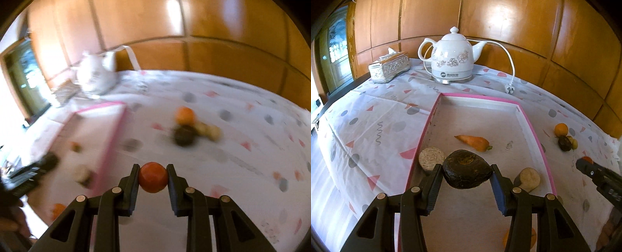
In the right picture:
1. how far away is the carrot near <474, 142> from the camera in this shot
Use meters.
0.179 m
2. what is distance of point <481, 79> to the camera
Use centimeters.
39.9 cm
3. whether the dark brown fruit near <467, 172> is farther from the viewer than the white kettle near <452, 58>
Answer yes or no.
No
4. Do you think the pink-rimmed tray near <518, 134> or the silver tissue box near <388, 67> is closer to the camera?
The pink-rimmed tray
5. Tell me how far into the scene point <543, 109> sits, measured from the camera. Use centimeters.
30.3 cm
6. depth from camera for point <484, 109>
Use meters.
0.262 m
